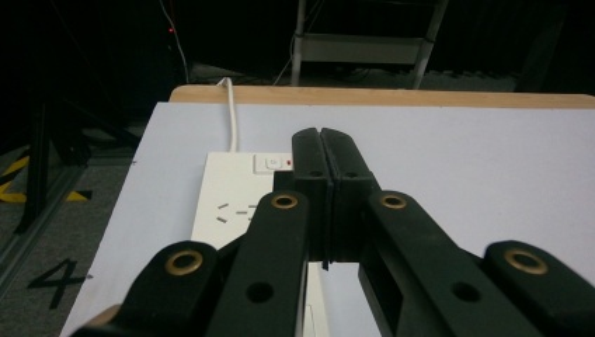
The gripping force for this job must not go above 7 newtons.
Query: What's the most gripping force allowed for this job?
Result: 7 newtons
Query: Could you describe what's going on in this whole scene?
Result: A black two-fingered gripper reaches over a white tabletop with a wood-coloured edge. A white power strip lies on the table, with its cord running over the far side. The background is mostly dark, and some floor with a black number 4 shows at the left.
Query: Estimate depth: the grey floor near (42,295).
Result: 86.4 cm
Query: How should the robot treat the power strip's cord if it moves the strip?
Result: Gently, without yanking the cord.
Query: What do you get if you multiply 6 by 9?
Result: 54
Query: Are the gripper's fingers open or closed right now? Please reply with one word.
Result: Closed
